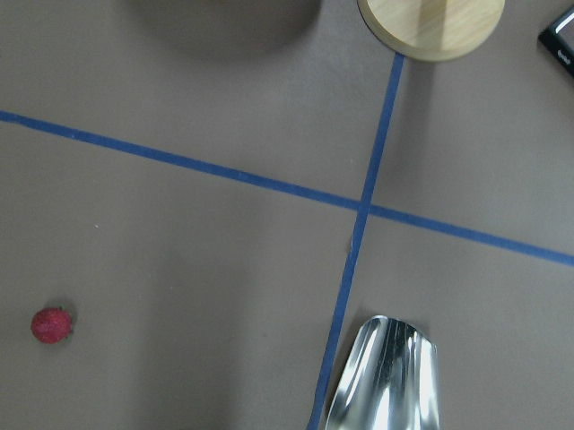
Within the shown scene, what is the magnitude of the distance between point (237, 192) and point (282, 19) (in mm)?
180

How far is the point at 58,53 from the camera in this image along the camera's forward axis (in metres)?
0.404

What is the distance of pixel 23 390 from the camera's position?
373 millimetres

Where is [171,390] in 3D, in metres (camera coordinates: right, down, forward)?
(-0.106, 0.160, 0.376)

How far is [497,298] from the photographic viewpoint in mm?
391

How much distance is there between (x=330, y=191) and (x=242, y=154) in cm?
9.2

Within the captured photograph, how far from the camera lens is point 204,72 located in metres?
0.406

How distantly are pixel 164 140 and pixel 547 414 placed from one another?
1.450ft

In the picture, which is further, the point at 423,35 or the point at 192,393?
the point at 423,35

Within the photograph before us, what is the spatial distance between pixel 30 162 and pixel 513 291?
475 millimetres

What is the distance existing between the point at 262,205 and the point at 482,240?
213mm

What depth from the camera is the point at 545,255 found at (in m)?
0.397

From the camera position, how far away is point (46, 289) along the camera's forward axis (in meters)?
0.382

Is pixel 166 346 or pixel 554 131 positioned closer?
pixel 166 346

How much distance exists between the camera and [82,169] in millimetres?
394

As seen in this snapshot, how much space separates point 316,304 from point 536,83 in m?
0.310

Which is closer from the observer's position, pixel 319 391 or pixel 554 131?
pixel 319 391

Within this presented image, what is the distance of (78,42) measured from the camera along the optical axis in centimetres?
40.6

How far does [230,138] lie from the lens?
0.400 metres

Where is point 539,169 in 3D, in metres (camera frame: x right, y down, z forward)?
(0.246, -0.043, 0.405)

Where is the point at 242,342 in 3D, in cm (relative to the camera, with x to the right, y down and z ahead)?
(-4.2, 11.9, 38.2)
